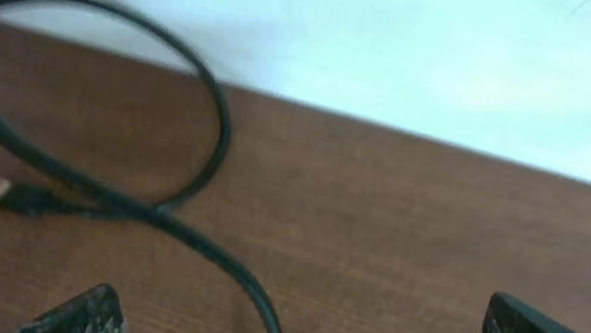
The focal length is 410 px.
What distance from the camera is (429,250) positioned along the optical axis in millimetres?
222

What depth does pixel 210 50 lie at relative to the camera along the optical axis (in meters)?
0.244

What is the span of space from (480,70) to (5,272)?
10.08 inches

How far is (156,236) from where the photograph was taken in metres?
0.216

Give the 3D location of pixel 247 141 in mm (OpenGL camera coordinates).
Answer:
(-28, 15, -241)

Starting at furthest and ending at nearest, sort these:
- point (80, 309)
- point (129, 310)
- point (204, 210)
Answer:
point (204, 210), point (129, 310), point (80, 309)

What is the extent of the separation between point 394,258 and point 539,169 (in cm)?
11.1

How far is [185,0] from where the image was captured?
0.722 ft

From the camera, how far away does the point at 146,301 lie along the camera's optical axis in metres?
0.203

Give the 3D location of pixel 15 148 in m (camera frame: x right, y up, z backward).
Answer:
(-0.153, 0.010, -0.230)

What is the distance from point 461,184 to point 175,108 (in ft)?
0.574

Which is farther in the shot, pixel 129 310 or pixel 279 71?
pixel 279 71

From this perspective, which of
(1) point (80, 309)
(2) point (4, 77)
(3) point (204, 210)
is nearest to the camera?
(1) point (80, 309)

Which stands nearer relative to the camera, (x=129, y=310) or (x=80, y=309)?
(x=80, y=309)

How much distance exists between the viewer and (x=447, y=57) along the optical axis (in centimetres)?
20.4

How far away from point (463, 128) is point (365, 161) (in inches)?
2.43

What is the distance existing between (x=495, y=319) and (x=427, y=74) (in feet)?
0.498

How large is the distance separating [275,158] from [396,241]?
82mm

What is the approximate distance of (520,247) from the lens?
225 millimetres

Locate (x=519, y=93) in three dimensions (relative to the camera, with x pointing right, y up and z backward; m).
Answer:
(0.117, 0.038, -0.209)

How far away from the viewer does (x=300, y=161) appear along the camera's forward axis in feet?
0.781

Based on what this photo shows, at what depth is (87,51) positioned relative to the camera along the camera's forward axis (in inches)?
10.16
